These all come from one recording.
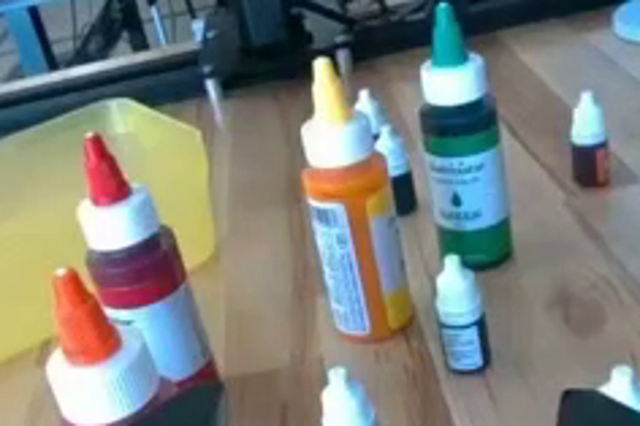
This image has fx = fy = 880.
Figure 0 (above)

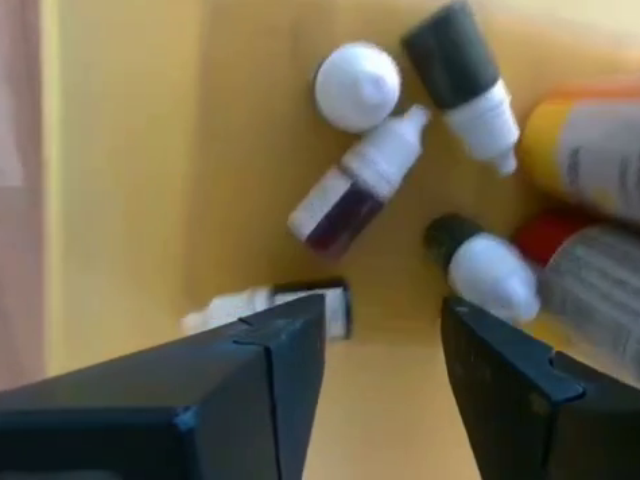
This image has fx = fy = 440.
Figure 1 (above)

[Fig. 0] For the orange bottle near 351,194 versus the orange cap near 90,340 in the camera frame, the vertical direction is up.
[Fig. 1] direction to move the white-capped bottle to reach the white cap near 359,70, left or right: left
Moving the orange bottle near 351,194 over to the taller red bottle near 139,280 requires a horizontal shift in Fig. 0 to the left.
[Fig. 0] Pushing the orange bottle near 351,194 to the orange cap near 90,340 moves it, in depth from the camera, closer
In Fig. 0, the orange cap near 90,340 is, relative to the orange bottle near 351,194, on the left.
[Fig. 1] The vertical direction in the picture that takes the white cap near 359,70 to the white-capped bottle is down.
